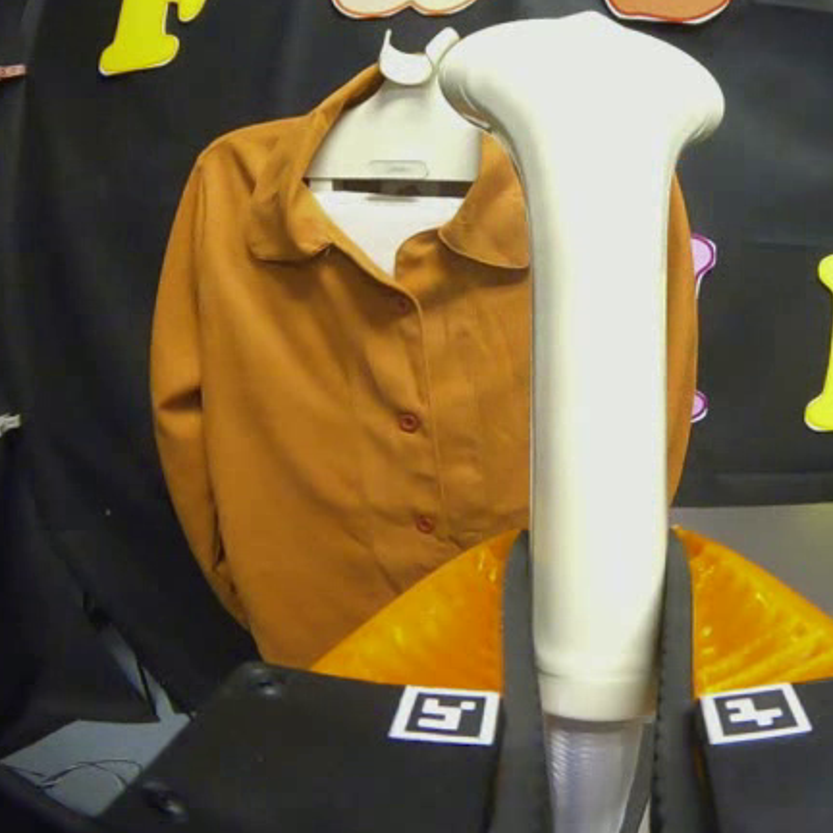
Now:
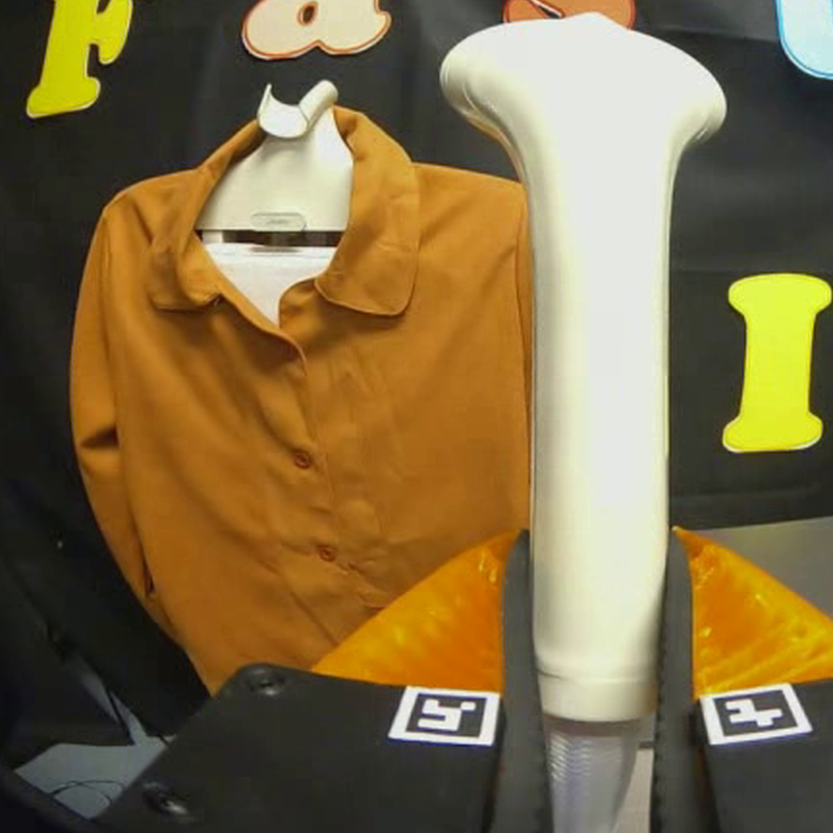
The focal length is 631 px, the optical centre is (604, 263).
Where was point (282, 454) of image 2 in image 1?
[386, 415]
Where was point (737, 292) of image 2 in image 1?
[827, 267]
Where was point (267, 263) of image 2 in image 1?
[383, 212]
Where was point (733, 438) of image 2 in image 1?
[815, 416]
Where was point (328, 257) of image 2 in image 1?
[454, 206]
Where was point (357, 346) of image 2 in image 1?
[478, 301]
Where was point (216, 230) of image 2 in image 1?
[325, 178]
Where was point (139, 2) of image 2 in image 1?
out of view
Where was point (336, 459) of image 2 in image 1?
[446, 422]
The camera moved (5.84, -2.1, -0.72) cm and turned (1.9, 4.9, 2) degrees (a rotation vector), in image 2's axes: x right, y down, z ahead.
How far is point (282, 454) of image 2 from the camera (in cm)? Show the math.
In image 1: (386, 415)
Lens distortion: too large to triangulate
Depth ≈ 42.8 cm
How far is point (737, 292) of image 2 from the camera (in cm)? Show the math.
In image 1: (827, 267)
Lens distortion: too large to triangulate
Depth ≈ 91.9 cm
